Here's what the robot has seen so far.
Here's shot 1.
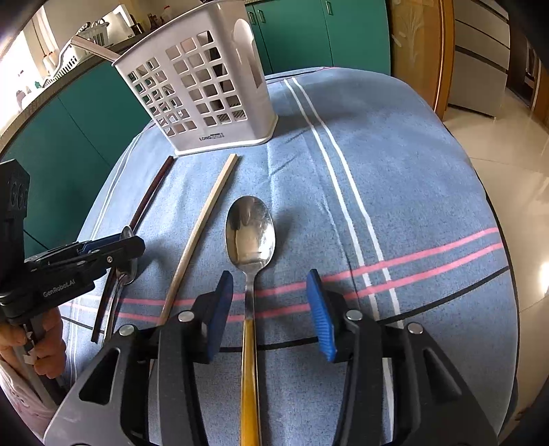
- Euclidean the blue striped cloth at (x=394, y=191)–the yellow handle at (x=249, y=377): 168 mm.
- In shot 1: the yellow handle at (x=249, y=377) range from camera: 101 mm.
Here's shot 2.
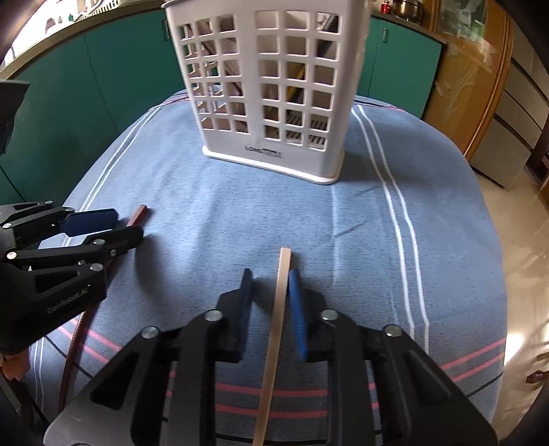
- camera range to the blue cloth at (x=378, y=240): 143 mm.
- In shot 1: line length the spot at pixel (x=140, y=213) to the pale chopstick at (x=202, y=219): 99 mm.
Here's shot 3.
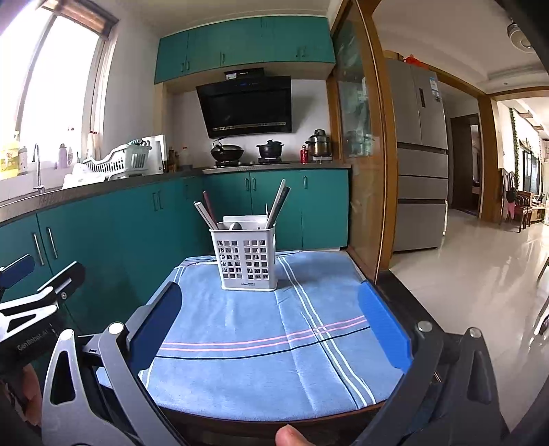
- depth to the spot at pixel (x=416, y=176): 1519 mm.
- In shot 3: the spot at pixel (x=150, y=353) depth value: 66 mm.
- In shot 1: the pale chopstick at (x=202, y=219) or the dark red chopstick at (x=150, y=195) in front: The pale chopstick.
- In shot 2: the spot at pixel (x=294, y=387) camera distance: 91 mm.
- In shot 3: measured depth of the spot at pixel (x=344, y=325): 353 mm.
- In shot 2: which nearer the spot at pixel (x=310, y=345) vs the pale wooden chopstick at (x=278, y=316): The spot at pixel (x=310, y=345).
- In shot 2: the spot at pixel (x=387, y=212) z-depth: 157 mm.
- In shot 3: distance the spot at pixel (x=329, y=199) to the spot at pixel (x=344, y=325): 1517 mm.
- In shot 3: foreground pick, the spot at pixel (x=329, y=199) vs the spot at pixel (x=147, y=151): The spot at pixel (x=147, y=151).
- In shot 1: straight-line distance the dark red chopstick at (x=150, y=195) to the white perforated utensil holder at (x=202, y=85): 140 mm.
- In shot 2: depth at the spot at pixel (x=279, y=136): 153 mm.
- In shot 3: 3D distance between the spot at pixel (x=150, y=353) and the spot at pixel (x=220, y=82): 2113 mm.
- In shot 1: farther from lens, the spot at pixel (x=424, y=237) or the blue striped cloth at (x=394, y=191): The blue striped cloth at (x=394, y=191).
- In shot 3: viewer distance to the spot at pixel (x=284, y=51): 1494 mm.
